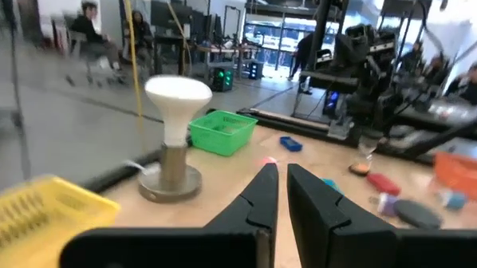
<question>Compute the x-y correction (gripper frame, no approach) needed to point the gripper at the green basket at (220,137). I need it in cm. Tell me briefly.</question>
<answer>The gripper should go 8.9 centimeters left and 15.0 centimeters down.</answer>
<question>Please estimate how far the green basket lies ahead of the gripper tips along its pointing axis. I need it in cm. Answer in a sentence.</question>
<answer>Moving straight along its axis, the tool tip reaches the level of the green basket after 40.7 centimeters.</answer>
